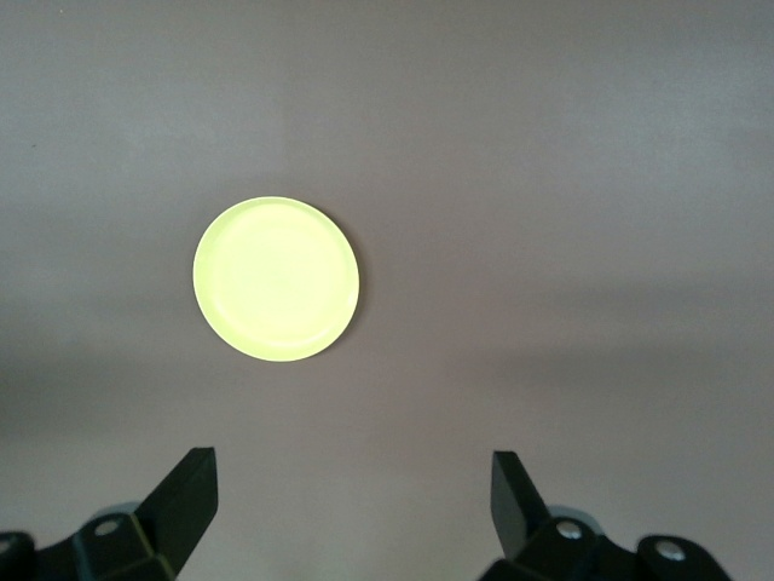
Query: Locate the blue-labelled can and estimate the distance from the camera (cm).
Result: Not in frame.
